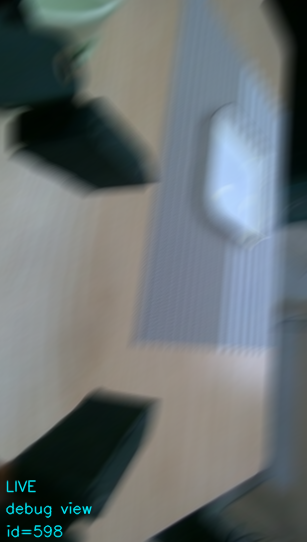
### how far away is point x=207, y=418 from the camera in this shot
~32.6 centimeters.

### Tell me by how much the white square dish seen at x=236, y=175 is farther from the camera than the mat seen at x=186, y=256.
~8.2 centimeters.

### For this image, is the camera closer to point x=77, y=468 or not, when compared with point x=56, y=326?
Yes.

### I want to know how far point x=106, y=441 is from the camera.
~7.3 centimeters.

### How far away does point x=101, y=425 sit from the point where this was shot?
~8.0 centimeters.

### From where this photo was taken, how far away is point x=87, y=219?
~22.5 centimeters.

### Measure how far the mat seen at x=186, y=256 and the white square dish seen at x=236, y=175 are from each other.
~16.5 centimeters.

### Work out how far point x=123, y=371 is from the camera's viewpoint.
~24.4 centimeters.

